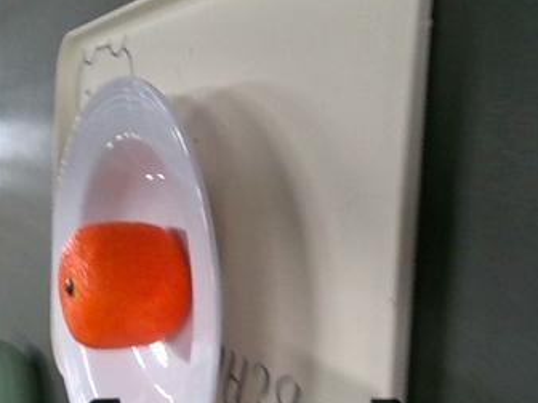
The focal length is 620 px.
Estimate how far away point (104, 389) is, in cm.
38.8
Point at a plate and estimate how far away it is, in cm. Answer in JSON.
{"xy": [130, 167], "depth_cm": 35.2}
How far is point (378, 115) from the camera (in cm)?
21.5
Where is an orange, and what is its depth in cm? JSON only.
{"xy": [124, 271], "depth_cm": 30.5}
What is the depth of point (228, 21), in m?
0.296
